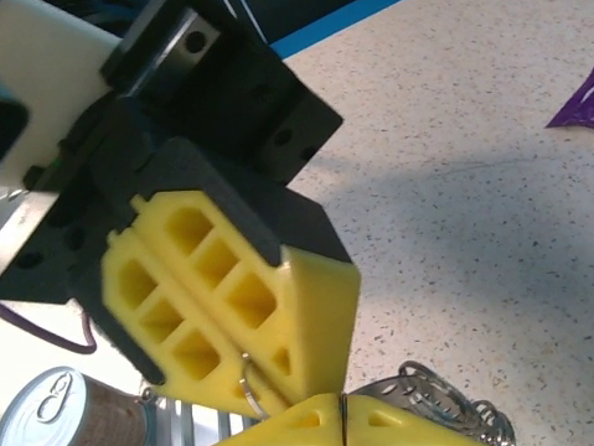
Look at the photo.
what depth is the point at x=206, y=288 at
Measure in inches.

~4.5 in

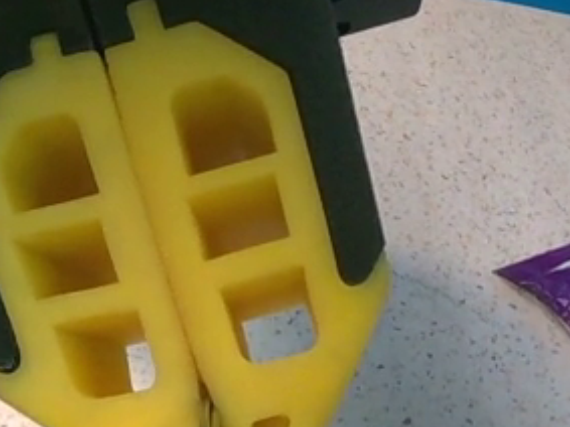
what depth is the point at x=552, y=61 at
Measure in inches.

~22.8 in

